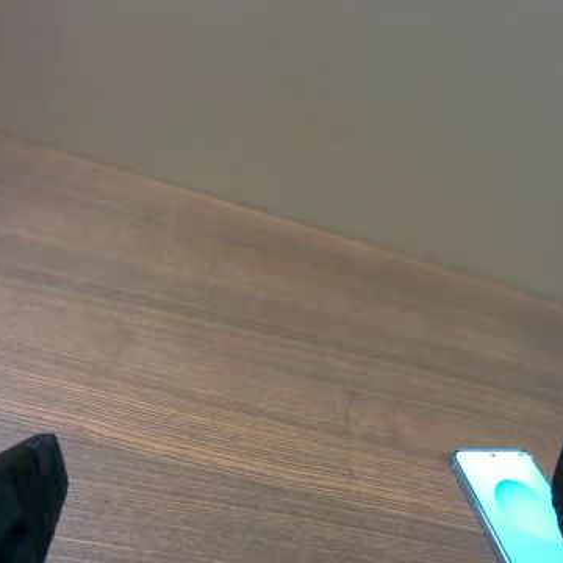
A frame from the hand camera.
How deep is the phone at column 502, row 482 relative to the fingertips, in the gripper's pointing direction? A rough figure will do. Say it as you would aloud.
Eighteen centimetres.

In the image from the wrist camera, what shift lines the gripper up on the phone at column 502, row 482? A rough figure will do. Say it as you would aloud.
Right thirteen centimetres / down twenty centimetres.

